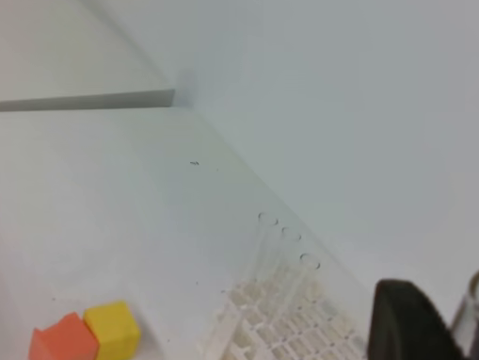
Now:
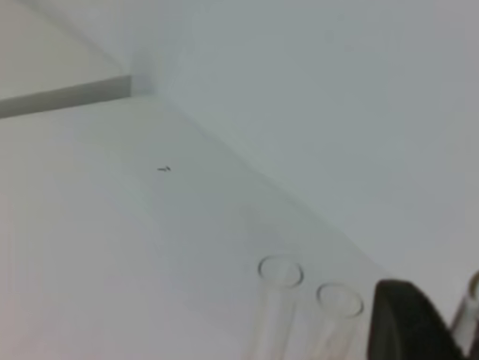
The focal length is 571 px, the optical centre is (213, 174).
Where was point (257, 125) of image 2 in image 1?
[262, 143]
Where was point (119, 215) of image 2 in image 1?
[162, 189]
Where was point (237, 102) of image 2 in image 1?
[251, 124]
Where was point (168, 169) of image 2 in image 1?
[197, 163]
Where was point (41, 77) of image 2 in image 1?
[111, 82]
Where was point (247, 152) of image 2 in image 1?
[253, 160]
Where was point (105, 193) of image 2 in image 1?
[154, 174]
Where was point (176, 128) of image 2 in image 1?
[204, 135]
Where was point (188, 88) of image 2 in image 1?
[217, 107]
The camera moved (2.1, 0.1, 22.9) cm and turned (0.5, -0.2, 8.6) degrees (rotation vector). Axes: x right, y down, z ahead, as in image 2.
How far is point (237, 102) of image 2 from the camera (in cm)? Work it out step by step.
Match in image 1: (251, 124)
Lens distortion: small
Without the rotation = (251, 124) rotated by (-0.5, 0.2, -8.6) degrees = (245, 124)
Shift in y = 124 - 102 = 22 px
Pixels from centre = 124 - 174 = -50 px
Depth = (focal length · move down - pixels from centre · move ahead) / shift = (571 · 0.1 - (-50) · 22.9) / 22 = (57.1 - (-1145)) / 22 = 1202.1 / 22 = 54.6 cm
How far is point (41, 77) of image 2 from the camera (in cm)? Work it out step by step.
Match in image 1: (111, 82)
Lens distortion: small
Without the rotation = (111, 82) rotated by (-0.5, 0.2, -8.6) degrees = (101, 103)
Shift in x = 101 - 41 = 60 px
Pixels from centre = 101 - 213 = -112 px
Depth = (focal length · move right - pixels from centre · move ahead) / shift = (571 · 2.1 - (-112) · 22.9) / 60 = (1199.1 - (-2564.8)) / 60 = 3763.9 / 60 = 62.7 cm
